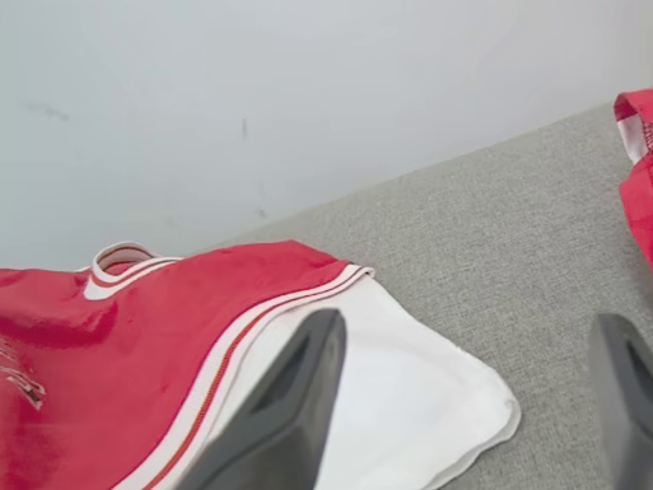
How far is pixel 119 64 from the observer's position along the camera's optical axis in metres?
0.65

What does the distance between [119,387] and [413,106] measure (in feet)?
1.47

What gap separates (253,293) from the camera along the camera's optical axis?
0.29 m

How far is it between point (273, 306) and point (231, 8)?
426 millimetres

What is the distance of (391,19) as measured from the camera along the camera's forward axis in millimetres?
611

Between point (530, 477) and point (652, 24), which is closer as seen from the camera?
point (530, 477)

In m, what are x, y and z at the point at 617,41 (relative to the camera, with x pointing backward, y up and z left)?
(-0.601, 0.208, -0.288)

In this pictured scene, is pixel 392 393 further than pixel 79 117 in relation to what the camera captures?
No

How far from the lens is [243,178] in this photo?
0.69 meters

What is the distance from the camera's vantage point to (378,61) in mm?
628

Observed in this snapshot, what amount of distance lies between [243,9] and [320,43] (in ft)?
0.23

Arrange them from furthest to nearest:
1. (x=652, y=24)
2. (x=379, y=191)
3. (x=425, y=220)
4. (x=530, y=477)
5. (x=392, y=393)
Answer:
1. (x=652, y=24)
2. (x=379, y=191)
3. (x=425, y=220)
4. (x=392, y=393)
5. (x=530, y=477)

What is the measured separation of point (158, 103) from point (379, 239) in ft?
1.32

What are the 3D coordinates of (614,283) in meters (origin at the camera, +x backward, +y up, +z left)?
(-0.221, -0.014, -0.106)

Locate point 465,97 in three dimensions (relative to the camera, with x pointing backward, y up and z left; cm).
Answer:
(-63.9, 15.1, -13.8)

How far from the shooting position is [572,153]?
0.33 m

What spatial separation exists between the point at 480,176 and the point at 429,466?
0.21 metres

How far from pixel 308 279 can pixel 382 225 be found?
0.07 m

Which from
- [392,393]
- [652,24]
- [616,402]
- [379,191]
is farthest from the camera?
[652,24]

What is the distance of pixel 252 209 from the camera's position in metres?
0.71

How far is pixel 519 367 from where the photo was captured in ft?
0.68

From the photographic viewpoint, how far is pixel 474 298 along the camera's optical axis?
0.25 m

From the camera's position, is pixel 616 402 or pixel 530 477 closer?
pixel 616 402
